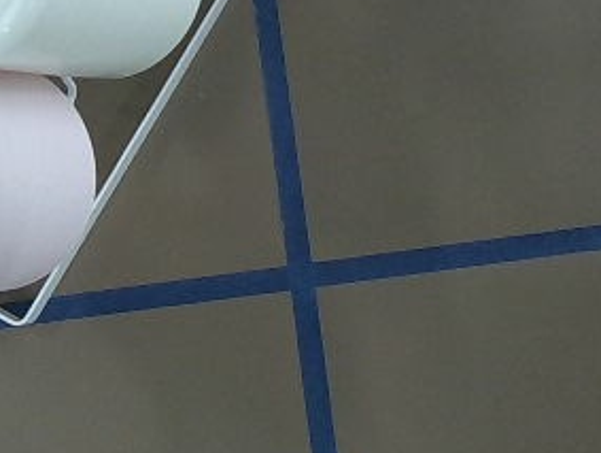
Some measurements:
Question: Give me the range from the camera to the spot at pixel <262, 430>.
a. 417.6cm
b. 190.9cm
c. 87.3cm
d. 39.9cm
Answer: d

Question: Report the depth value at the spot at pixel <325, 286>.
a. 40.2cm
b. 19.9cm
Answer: a

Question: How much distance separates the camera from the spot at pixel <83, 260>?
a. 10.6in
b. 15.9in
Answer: b

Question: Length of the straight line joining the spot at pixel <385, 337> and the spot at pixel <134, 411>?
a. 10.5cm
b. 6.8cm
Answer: a

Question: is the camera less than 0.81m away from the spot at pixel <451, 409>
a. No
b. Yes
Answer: b

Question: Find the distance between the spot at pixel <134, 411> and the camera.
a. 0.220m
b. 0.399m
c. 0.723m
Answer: b

